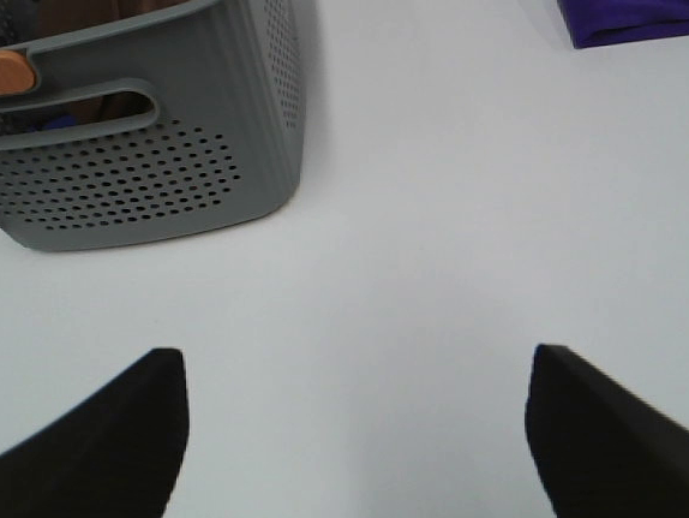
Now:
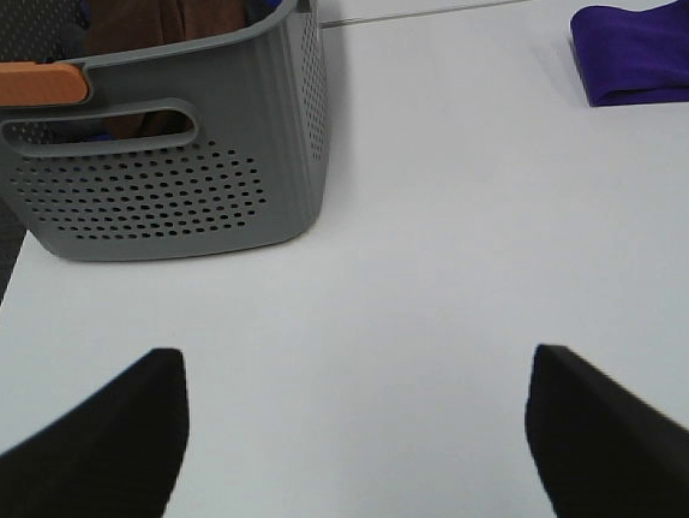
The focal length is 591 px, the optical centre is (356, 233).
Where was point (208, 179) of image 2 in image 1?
[176, 160]
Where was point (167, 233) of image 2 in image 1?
[140, 218]
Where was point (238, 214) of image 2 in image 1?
[212, 193]
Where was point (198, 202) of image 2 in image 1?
[169, 184]
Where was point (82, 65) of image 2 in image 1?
[25, 51]
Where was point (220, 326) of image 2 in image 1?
[205, 309]
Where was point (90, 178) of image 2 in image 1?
[51, 168]
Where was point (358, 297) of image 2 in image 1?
[345, 270]
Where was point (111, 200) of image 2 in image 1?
[76, 188]
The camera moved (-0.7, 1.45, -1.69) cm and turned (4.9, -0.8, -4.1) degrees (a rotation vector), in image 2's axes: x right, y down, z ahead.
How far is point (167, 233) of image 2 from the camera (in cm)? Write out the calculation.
In image 1: (140, 218)
Lens distortion: small
Without the rotation = (140, 218) rotated by (-4.9, 0.8, 4.1) degrees = (149, 253)
Disparity in y = 253 - 233 = 20 px
Pixels from centre = 253 - 233 = 20 px
Depth = (focal length × move down - pixels from centre × move ahead) / disparity = (591 × 1.45 - 20 × (-1.69)) / 20 = (856.95 - (-33.8)) / 20 = 890.75 / 20 = 44.5 cm
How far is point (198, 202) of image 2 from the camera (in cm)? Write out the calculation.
In image 1: (169, 184)
Lens distortion: small
Without the rotation = (169, 184) rotated by (-4.9, 0.8, 4.1) degrees = (181, 222)
Disparity in y = 222 - 202 = 20 px
Pixels from centre = 222 - 233 = -11 px
Depth = (focal length × move down - pixels from centre × move ahead) / disparity = (591 × 1.45 - (-11) × (-1.69)) / 20 = (856.95 - 18.59) / 20 = 838.36 / 20 = 41.9 cm
